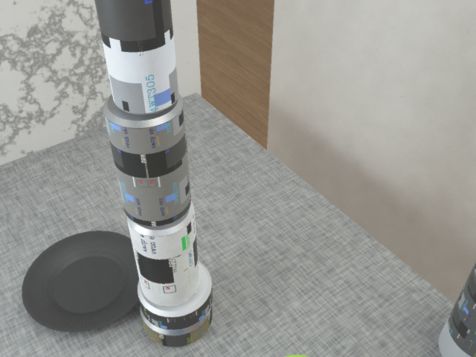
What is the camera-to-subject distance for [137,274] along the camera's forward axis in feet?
2.170

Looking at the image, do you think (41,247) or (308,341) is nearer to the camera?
(308,341)

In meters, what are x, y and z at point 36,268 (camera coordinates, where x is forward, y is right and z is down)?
(0.664, -0.264, 0.118)

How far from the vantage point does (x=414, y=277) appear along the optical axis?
67.5 centimetres

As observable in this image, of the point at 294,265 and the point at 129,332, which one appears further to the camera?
the point at 294,265

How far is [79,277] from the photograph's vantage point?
0.668m

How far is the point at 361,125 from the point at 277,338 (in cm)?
49.6

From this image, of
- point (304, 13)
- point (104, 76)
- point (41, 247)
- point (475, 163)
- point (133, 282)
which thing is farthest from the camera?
point (304, 13)

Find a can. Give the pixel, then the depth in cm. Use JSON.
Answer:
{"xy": [150, 163], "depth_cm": 42.4}

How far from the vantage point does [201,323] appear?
0.586m

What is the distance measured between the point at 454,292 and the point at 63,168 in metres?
0.727

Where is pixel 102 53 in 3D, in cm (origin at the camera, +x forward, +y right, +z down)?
(84.2, -22.5, -20.6)

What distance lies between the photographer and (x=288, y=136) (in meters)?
1.179

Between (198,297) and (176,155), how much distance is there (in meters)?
0.202

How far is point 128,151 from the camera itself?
16.42 inches

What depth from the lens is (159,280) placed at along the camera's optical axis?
0.523 metres

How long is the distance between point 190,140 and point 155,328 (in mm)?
395

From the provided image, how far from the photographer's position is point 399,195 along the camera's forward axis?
0.953m
